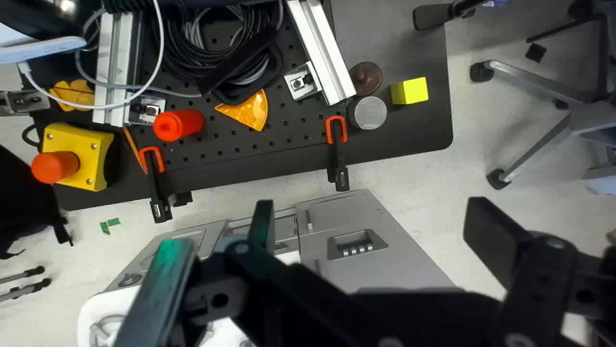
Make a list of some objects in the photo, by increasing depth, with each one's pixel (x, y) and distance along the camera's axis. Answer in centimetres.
- red cylinder: [168, 126]; 41.0 cm
- yellow emergency stop box: [91, 148]; 46.1 cm
- black cable bundle: [186, 61]; 46.3 cm
- yellow cube: [412, 91]; 46.7 cm
- brown round lid: [366, 77]; 48.6 cm
- orange black clamp: [151, 158]; 49.3 cm
- orange black clamp: [336, 133]; 49.5 cm
- office chair: [592, 116]; 77.2 cm
- gray machine cabinet: [349, 239]; 84.6 cm
- black backpack: [29, 205]; 114.6 cm

